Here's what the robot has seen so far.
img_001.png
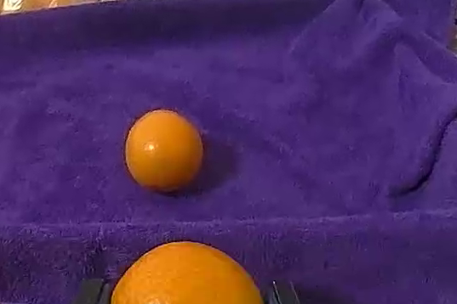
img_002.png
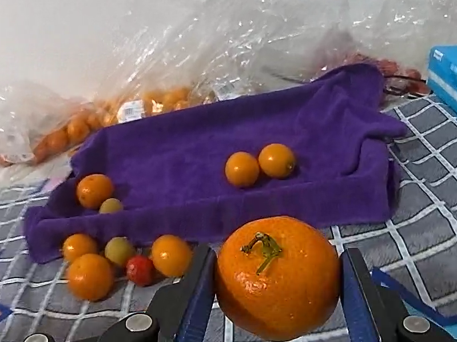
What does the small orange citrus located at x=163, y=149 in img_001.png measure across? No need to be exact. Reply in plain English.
About 0.03 meters.

